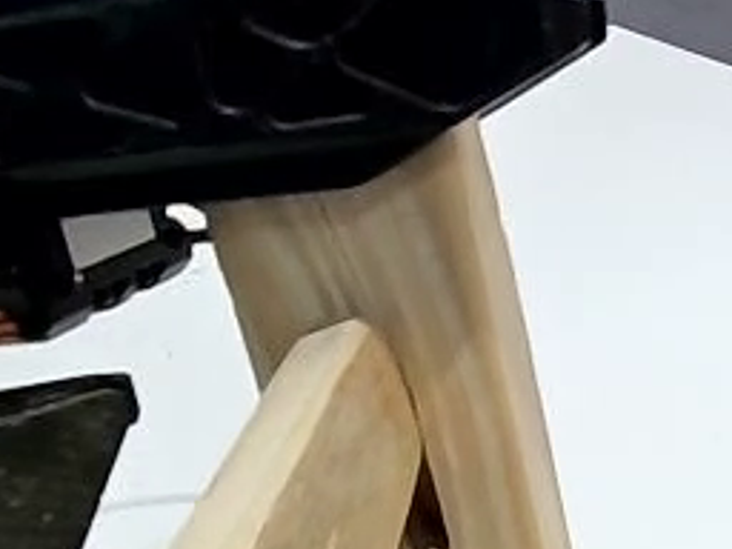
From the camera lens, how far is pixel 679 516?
25.2 cm

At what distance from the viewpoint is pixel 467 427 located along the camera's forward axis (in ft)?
0.365

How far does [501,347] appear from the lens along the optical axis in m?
0.109

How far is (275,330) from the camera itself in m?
0.117

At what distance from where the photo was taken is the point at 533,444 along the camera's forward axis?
0.113 m

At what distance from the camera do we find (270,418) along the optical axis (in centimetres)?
9.7

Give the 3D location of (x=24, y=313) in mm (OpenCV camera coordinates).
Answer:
(-44, 6, 128)

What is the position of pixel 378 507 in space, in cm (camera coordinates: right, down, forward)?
(0.1, 2.8, 10.5)

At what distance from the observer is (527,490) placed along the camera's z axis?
112 mm

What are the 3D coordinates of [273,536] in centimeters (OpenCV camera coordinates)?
(-0.9, 2.6, 8.8)

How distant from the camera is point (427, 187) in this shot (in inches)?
4.10

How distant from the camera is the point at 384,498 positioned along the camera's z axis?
4.18 inches
